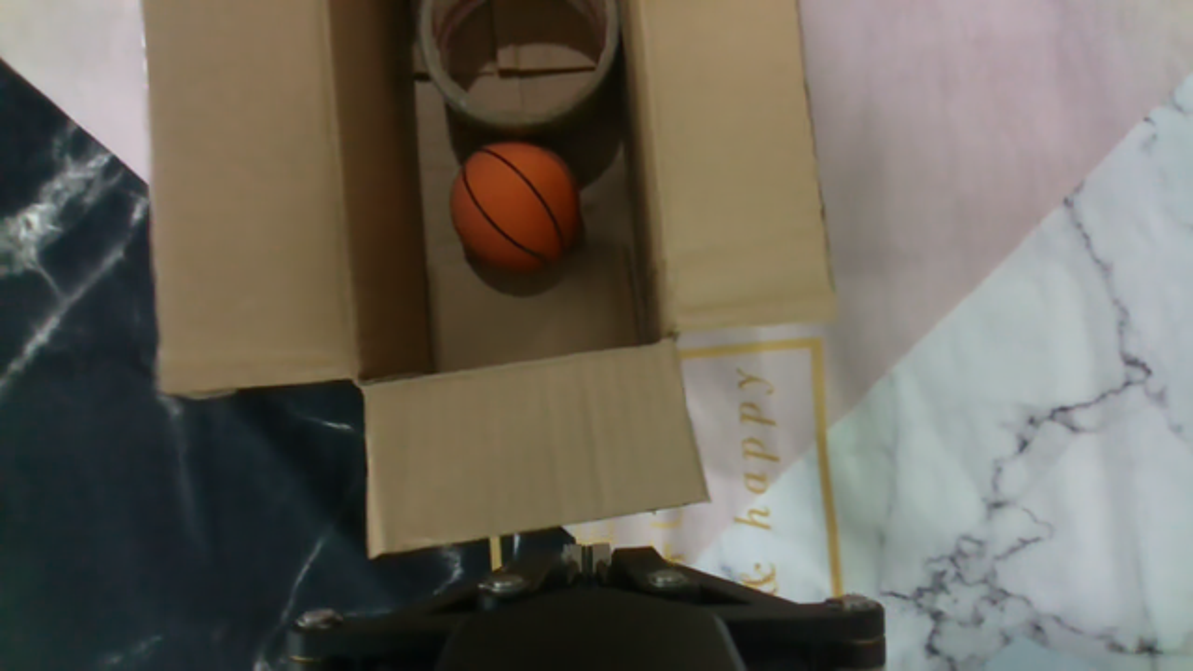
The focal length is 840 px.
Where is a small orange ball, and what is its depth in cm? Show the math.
Location: (515, 196)
Edge pixels: (516, 142), (516, 271)
Size in the image = 271 − 142 = 129 px
Actual size ≈ 5.7 cm
Depth = focal length × actual size ÷ size in the image = 840 × 5.7 ÷ 129 = 37.1 cm
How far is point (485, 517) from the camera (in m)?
0.256
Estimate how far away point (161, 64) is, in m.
0.254
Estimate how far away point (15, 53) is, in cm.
42.6
